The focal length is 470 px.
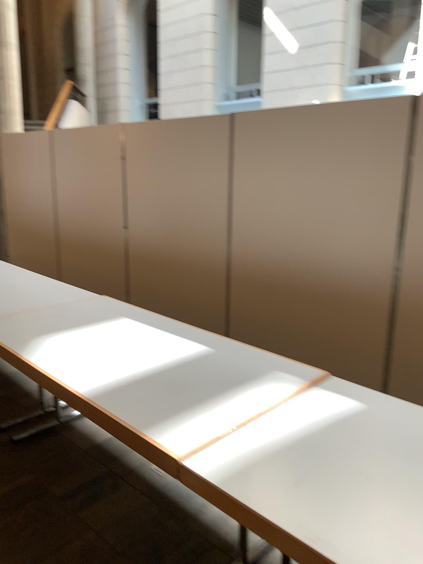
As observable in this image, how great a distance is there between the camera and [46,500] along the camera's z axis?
88.0 inches

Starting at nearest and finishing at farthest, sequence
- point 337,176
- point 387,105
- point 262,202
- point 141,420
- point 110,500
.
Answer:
point 141,420 → point 110,500 → point 387,105 → point 337,176 → point 262,202

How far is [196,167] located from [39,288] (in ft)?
4.70

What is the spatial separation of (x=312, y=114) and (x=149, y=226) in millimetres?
1733

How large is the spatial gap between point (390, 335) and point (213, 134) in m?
1.82

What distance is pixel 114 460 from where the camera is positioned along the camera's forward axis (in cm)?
256

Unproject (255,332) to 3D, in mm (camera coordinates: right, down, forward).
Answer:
(322, 408, 3361)

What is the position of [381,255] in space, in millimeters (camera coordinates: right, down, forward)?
(959, -114, 2637)

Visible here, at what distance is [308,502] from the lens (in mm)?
1191

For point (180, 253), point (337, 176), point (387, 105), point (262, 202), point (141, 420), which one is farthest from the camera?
point (180, 253)

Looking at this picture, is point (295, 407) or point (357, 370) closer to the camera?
point (295, 407)

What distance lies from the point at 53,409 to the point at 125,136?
2316mm

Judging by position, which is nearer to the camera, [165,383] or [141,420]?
[141,420]

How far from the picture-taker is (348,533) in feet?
3.61

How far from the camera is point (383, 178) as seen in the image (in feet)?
8.40

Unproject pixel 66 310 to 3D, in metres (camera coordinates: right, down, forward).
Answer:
(-0.85, 0.20, 2.75)

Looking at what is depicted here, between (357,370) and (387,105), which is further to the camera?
(357,370)

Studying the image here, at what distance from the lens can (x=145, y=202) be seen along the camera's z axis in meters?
3.99

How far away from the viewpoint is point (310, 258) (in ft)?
9.72

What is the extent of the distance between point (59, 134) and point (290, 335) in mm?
3147

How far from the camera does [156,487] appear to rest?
2.31 m

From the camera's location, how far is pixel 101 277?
4.62 m

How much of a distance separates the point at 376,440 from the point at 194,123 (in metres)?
2.70
